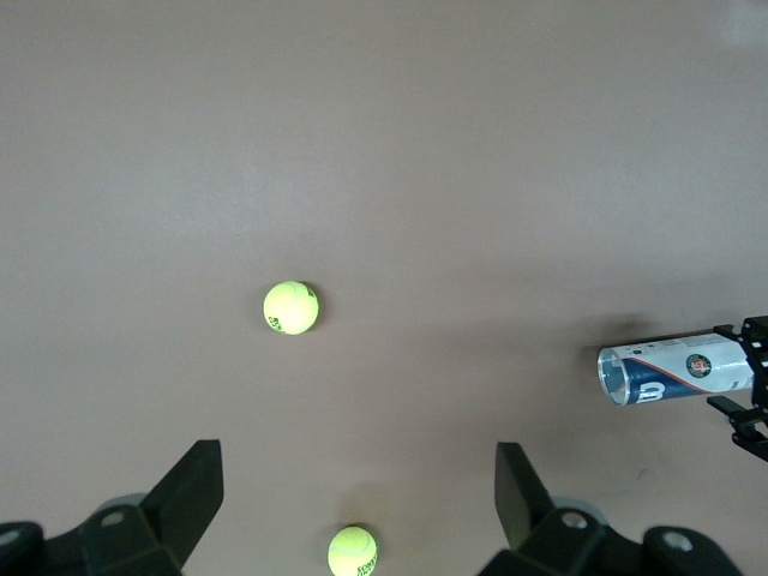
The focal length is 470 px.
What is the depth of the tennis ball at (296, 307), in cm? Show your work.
True size ≈ 6.8 cm
Edges: (264, 307), (318, 307)
Size in pixels = 318 - 264 = 54 px
Distance = focal length · true size / size in pixels = 470 · 6.8 / 54 = 59.2 cm
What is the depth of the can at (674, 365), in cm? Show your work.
True size ≈ 7.3 cm
Edges: (671, 338), (678, 397)
Size in pixels = √((678 - 671)² + (397 - 338)²) = 59 px
Distance = focal length · true size / size in pixels = 470 · 7.3 / 59 = 58.2 cm
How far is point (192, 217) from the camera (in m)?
0.615
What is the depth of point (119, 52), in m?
0.586
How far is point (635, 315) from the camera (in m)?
0.630
